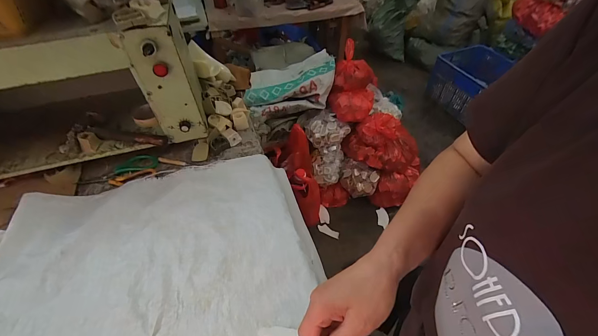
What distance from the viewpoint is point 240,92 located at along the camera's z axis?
3.080ft

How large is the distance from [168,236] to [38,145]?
471mm

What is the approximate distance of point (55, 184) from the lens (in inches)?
26.81

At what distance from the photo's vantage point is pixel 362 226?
1403mm

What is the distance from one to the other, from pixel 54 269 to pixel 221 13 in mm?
1315

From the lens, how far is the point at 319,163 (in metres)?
1.38

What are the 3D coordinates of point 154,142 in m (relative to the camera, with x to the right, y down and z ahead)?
(-0.359, -0.064, 0.694)

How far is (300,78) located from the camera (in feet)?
4.26

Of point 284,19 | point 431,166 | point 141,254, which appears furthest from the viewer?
point 284,19

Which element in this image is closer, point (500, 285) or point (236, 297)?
point (500, 285)

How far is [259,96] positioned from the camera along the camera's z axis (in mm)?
1282

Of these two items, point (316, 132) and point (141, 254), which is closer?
point (141, 254)

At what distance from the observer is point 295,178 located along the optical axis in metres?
1.19

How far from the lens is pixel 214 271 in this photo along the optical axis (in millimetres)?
528

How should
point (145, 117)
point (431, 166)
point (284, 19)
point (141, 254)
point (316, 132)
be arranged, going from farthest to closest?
point (284, 19), point (316, 132), point (145, 117), point (141, 254), point (431, 166)

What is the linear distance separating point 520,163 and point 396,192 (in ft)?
4.21

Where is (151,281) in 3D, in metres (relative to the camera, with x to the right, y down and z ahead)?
(-0.274, 0.212, 0.520)

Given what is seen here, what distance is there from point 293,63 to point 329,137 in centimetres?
41.9

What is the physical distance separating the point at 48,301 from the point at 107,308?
109mm

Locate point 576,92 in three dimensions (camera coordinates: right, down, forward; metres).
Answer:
(0.176, -0.048, 0.177)

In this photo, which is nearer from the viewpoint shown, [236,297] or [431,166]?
[431,166]

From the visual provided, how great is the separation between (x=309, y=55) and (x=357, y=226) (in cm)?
89.1

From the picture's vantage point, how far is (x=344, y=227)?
4.590ft
